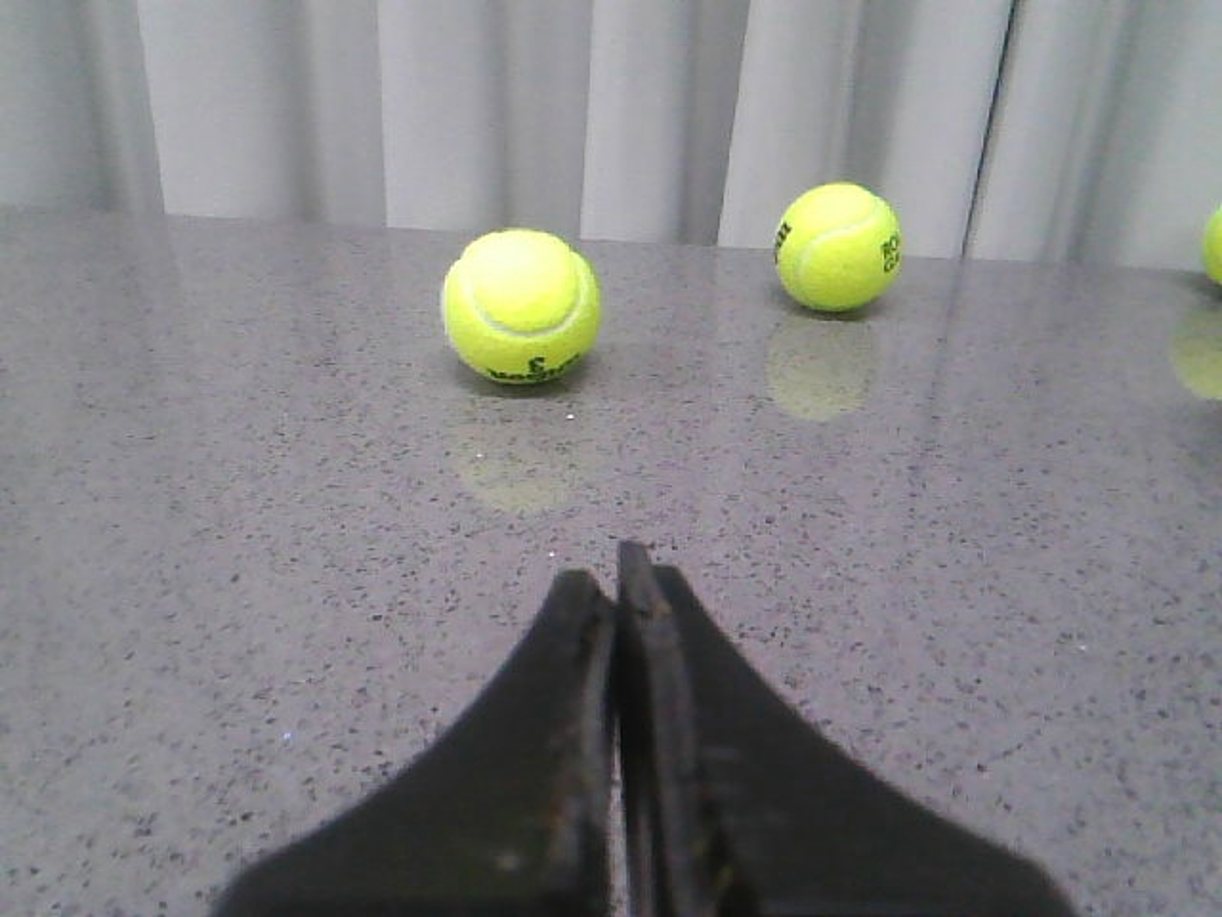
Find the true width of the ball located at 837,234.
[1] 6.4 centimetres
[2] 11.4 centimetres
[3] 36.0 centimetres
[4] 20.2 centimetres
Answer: 1
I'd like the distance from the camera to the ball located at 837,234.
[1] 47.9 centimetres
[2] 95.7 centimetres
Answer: 1
